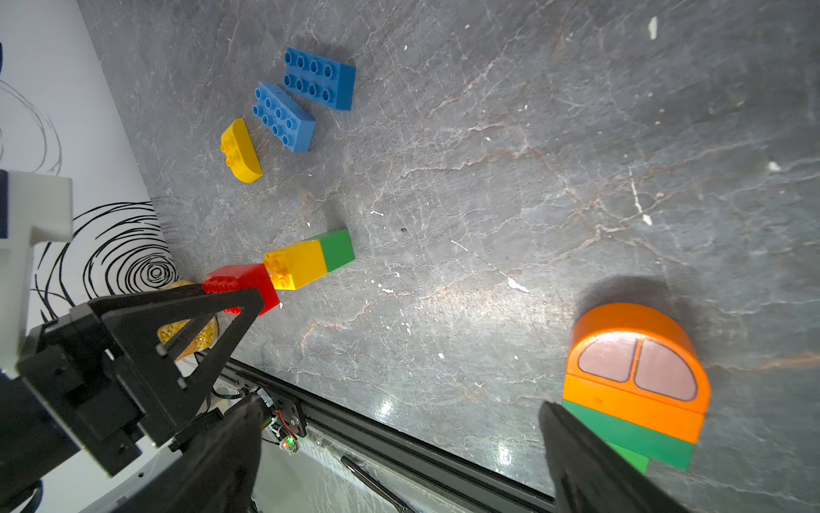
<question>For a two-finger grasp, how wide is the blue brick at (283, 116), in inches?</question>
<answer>1.4 inches.</answer>
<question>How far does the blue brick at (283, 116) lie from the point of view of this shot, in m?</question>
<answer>0.270 meters.</answer>
